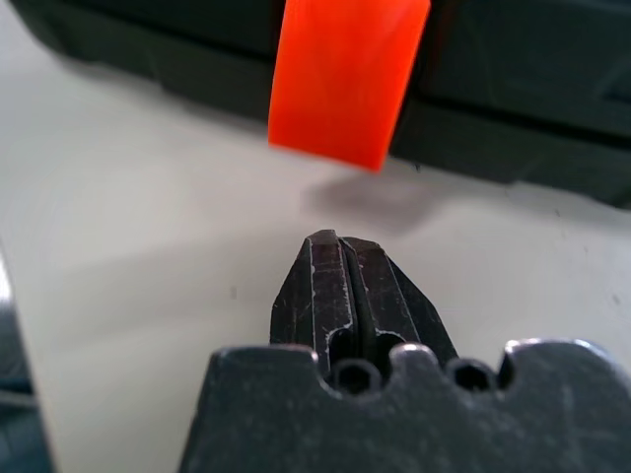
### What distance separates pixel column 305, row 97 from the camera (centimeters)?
roughly 7.9 centimeters

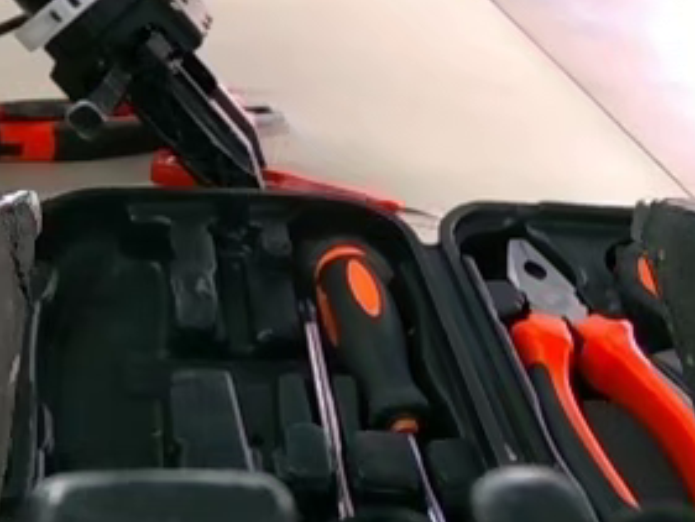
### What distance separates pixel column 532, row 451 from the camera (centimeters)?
roughly 27.9 centimeters

